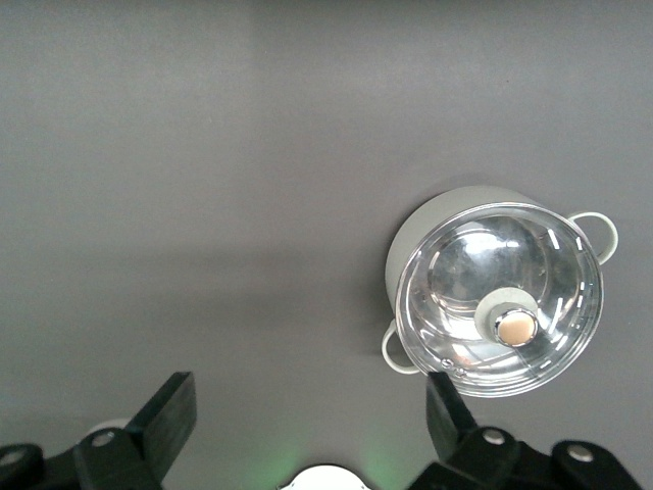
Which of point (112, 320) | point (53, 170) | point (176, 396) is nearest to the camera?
point (176, 396)

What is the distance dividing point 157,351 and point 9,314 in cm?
25.0

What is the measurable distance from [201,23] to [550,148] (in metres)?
0.494

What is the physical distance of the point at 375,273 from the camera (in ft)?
1.954

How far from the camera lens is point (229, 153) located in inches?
21.89

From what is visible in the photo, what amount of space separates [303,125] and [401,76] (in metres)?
0.145

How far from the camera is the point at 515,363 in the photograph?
49.7 cm

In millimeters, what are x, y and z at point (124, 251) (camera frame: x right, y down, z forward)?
(-315, 8, 605)

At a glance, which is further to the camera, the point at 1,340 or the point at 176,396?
the point at 1,340

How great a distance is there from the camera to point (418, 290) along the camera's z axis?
0.512 meters

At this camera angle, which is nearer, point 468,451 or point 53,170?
point 468,451

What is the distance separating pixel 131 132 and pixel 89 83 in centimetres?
8.2

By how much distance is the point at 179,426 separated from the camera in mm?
135

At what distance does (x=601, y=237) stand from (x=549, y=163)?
0.434ft

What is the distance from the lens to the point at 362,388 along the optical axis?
2.139 feet

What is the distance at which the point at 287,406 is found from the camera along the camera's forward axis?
2.195ft

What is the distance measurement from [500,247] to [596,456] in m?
0.429

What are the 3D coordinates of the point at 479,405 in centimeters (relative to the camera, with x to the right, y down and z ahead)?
(24.9, 26.5, 65.2)

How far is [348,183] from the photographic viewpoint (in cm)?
56.0

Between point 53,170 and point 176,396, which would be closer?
point 176,396

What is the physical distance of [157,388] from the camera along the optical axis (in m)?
0.670

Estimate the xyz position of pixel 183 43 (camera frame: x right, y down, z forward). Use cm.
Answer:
(-19.4, -26.9, 51.9)

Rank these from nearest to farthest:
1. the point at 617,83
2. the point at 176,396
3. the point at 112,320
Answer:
the point at 176,396, the point at 617,83, the point at 112,320
